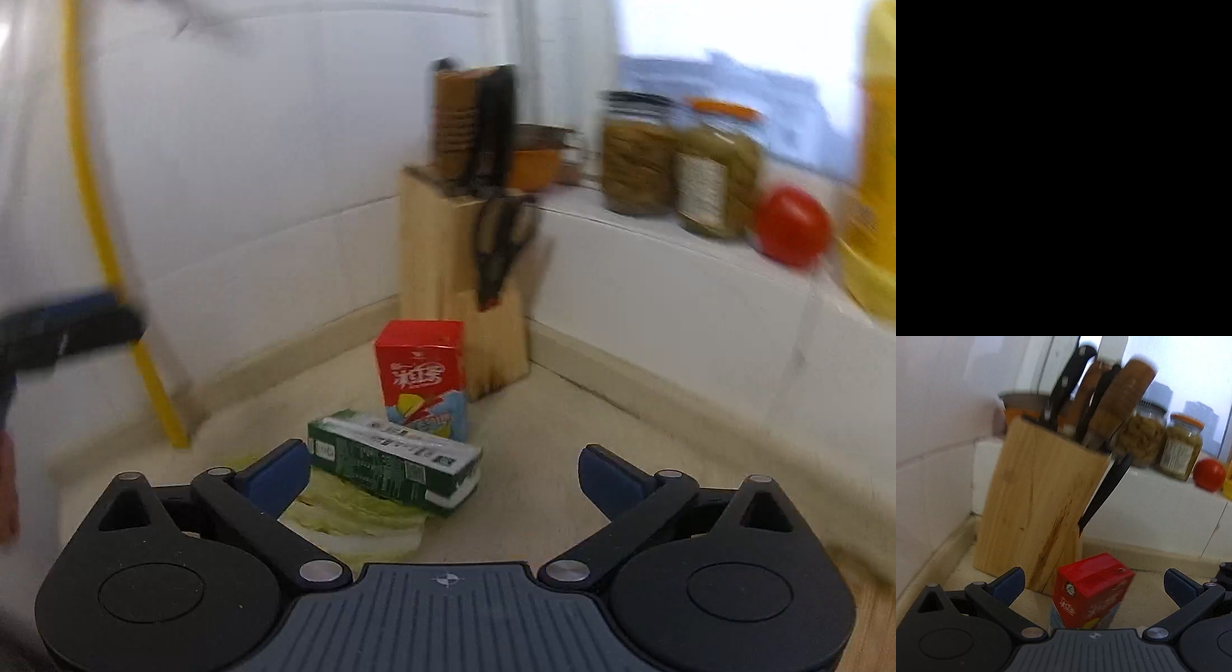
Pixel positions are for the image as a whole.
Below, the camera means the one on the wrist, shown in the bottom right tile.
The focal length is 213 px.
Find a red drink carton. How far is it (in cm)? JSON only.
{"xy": [1089, 593], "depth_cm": 15.9}
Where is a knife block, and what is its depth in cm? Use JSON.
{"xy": [1035, 516], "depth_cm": 22.4}
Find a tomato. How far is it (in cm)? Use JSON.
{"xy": [1208, 474], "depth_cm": 34.6}
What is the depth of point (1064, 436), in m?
0.194
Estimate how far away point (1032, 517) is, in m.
0.225
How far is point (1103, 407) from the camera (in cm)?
17.3
